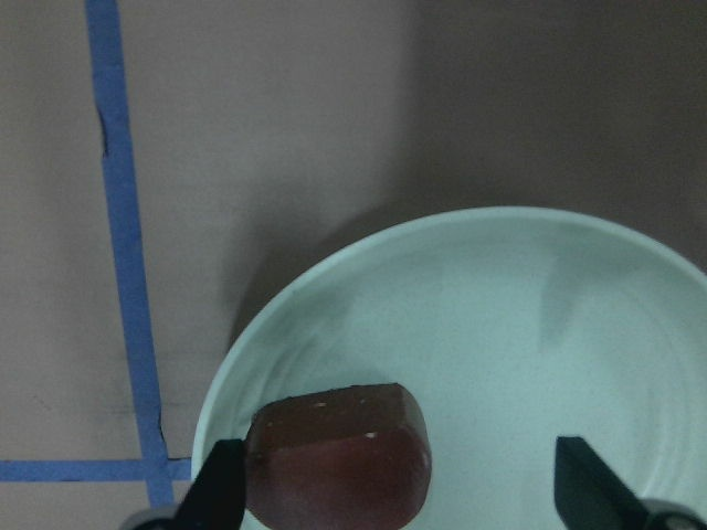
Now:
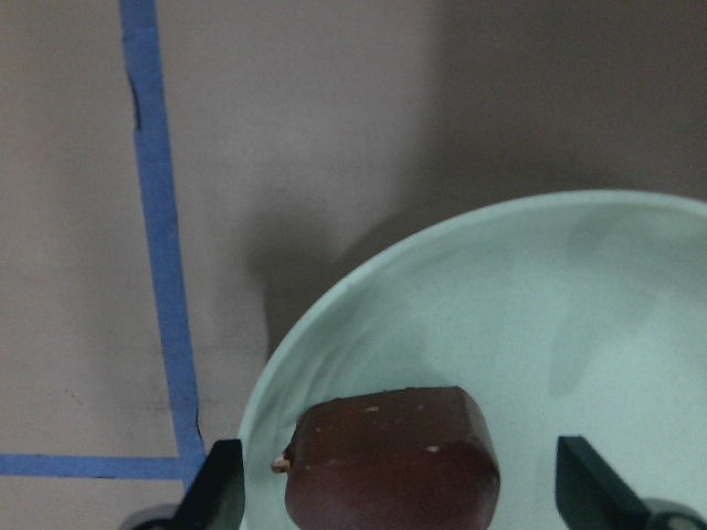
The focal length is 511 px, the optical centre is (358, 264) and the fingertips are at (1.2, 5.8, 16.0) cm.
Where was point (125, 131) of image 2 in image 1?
[93, 156]
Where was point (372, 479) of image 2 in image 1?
[317, 465]
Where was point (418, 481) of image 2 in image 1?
[357, 465]
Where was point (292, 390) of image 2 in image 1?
[247, 391]
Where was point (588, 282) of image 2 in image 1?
[508, 288]
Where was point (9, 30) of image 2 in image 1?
out of view
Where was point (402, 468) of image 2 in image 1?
[343, 453]
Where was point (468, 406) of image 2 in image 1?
[405, 399]
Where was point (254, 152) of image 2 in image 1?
[211, 175]
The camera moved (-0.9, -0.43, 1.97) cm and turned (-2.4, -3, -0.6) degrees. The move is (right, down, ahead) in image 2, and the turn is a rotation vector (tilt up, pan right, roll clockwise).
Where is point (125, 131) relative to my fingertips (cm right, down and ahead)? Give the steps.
In image 1: (93, 156)
Lens distortion: small
Without the rotation = (93, 156) rotated by (2.4, 3, 0.6) degrees = (125, 134)
Disparity in y = 134 - 131 = 3 px, too small to triangulate
Depth: about 15.1 cm
Right of the camera = (x - centre x) * depth / focal length = (125 - 358) * 15.1 / 511 = -6.9 cm
Down from the camera = (y - centre y) * depth / focal length = (131 - 264) * 15.1 / 511 = -3.9 cm
From the fingertips = (right, down, depth) - fingertips = (-6.9, -3.9, 15.1) - (1.2, 5.8, 16.0) = (-8.1, -9.7, -0.9) cm
Would the fingertips close on that exact spot? no
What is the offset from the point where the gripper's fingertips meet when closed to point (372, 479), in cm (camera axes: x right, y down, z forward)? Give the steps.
In image 1: (317, 465)
Lens distortion: small
Without the rotation = (317, 465) rotated by (2.4, 3, 0.6) degrees = (342, 440)
Disparity in y = 440 - 479 = -39 px
Pixels from centre = 440 - 264 = 176 px
Depth = (focal length * move down - pixels from centre * move ahead) / disparity = (511 * (-0.43) - 176 * 1.97) / (-39) = (-219.73 - 346.72) / (-39) = -566.45 / (-39) = 14.5 cm
Right of the camera = (x - centre x) * depth / focal length = (372 - 358) * 14.5 / 511 = 0.4 cm
Down from the camera = (y - centre y) * depth / focal length = (479 - 264) * 14.5 / 511 = 6.1 cm
From the fingertips = (right, down, depth) - fingertips = (0.4, 6.1, 14.5) - (1.2, 5.8, 16.0) = (-0.8, 0.3, -1.5) cm
Would the fingertips close on that exact spot? yes
